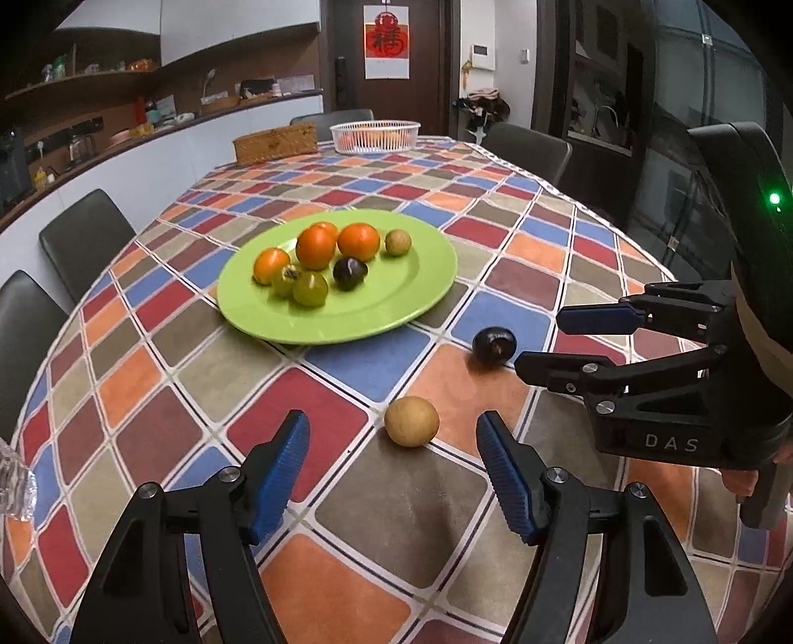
teleop here, will the loose tan round fruit @ (412, 421) fit between the pads at 4cm open? Write 1 for yes and 0 for no.
1
Depth-wise, the loose tan round fruit @ (412, 421) or the woven tan box @ (275, 144): which comes first?
the loose tan round fruit
Can you measure the white slotted plastic basket @ (375, 136) to the loose tan round fruit @ (412, 421)? (Unit: cm)
about 80.5cm
